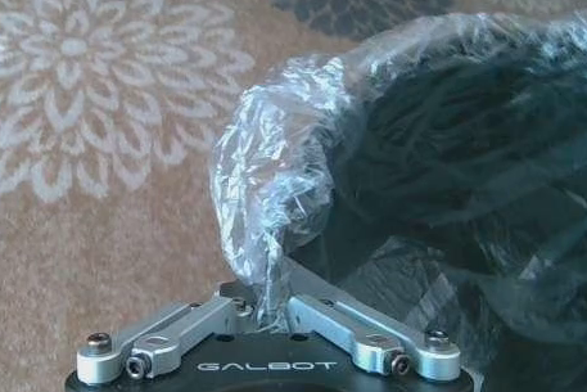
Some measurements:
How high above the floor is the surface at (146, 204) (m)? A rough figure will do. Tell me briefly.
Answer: Measured up from the floor, the surface at (146, 204) is at 0.00 meters.
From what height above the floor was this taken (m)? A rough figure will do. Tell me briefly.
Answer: The camera is 0.47 meters above the floor.
